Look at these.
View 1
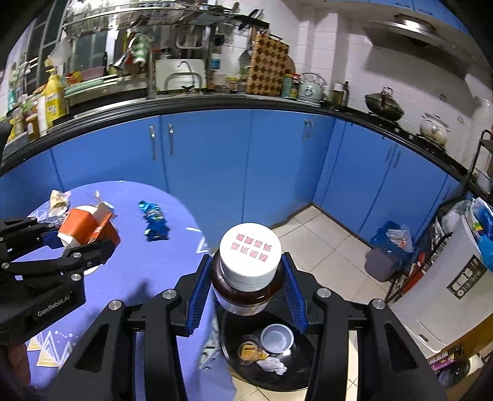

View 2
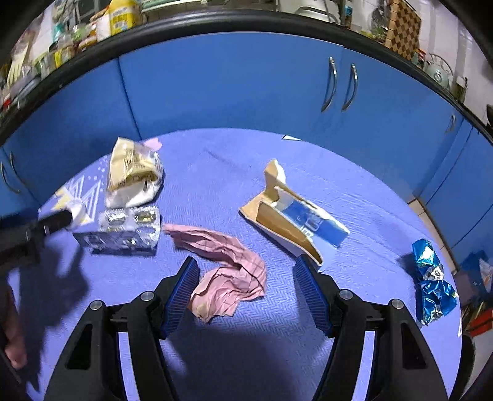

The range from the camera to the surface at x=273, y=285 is 12.3 cm.
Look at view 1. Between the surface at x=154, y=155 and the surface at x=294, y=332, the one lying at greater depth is the surface at x=154, y=155.
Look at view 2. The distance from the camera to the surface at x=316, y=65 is 23.5 cm.
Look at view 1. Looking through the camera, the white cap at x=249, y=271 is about 8.0 cm away.
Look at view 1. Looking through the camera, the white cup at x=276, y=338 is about 39.9 cm away.
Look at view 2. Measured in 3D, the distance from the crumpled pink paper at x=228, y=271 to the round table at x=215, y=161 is 13.3 cm.
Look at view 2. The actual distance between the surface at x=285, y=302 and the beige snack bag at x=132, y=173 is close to 16.7 cm.
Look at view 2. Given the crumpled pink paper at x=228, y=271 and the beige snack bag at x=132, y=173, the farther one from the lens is the beige snack bag.
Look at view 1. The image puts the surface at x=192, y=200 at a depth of 74.8 cm.
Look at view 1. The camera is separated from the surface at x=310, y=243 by 115.2 cm.
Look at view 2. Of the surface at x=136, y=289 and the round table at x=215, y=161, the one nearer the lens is the surface at x=136, y=289.
